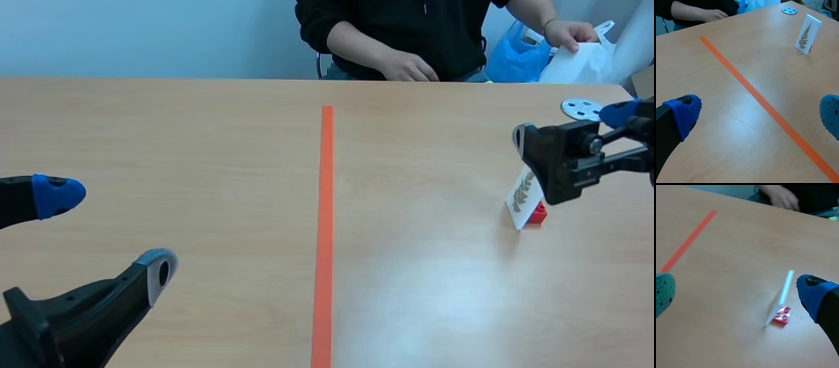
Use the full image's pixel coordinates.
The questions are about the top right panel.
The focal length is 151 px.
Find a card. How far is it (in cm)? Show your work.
Pixel: (808, 33)
Edge pixels: (800, 50), (814, 17)
Apparent span = √((814 − 800)² + (50 − 17)²) = 36 px
Physical span ≈ 11.1 cm
Depth = focal length × physical span / apparent span = 151 × 11.1 / 36 = 46.6 cm
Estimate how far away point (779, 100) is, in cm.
38.2
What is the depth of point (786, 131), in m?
0.33
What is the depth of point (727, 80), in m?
0.42
